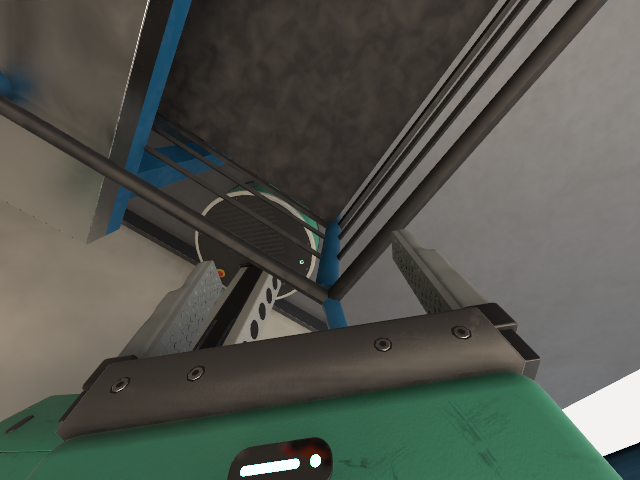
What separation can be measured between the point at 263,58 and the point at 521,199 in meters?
1.326

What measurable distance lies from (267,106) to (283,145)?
90 mm

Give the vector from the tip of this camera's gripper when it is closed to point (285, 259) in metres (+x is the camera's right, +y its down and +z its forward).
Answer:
(-0.152, 0.079, 1.051)

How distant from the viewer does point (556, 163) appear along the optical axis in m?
1.183

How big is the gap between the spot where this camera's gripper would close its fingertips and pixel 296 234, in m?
0.996

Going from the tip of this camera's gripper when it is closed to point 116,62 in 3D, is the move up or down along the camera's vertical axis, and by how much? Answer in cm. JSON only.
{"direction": "up", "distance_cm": 25.4}

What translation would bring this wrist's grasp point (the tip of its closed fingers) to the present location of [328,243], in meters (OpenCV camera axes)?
(0.029, -0.004, 0.413)

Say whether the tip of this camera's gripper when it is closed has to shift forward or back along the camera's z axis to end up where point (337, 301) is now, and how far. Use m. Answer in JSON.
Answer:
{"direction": "forward", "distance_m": 0.255}

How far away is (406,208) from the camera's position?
1.144 ft

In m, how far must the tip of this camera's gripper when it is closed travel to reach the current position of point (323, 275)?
0.300

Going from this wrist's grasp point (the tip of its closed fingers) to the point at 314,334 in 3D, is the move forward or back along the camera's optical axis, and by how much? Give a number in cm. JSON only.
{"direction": "back", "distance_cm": 8.9}

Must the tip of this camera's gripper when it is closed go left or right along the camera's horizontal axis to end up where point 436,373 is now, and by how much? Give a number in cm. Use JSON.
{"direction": "right", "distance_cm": 3.6}

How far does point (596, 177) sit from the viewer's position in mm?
1192

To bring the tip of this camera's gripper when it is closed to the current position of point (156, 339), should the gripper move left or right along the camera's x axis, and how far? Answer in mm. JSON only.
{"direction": "left", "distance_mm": 55}

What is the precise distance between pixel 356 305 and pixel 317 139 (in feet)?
4.008

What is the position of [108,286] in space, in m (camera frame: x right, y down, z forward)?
(-0.912, 0.201, 1.117)

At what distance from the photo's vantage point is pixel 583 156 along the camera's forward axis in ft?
3.810

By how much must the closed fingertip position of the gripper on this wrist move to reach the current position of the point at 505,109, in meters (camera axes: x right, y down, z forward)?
(0.217, -0.158, 0.126)

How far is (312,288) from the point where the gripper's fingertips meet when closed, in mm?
263

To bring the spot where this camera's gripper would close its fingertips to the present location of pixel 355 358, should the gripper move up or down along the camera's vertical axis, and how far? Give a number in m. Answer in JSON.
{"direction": "down", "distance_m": 0.018}
